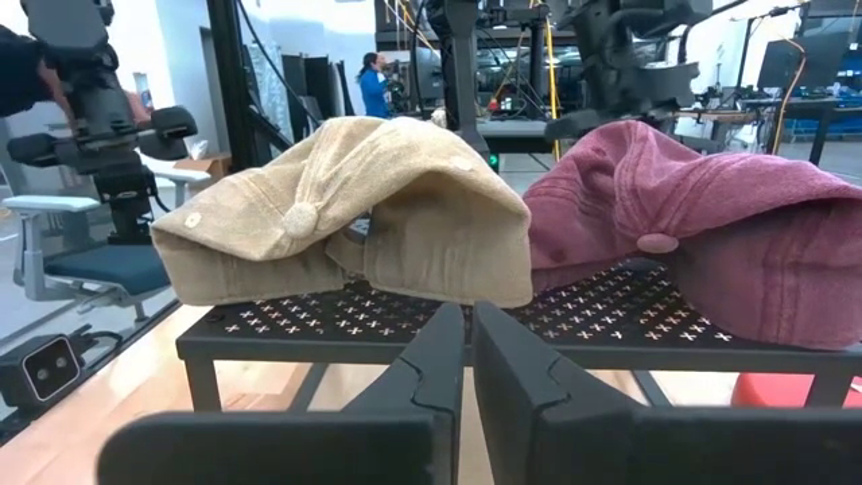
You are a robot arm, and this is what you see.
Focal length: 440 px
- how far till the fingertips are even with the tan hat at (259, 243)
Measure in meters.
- approx. 0.103 meters
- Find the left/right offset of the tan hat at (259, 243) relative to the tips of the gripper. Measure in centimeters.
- left by 9.3 centimeters
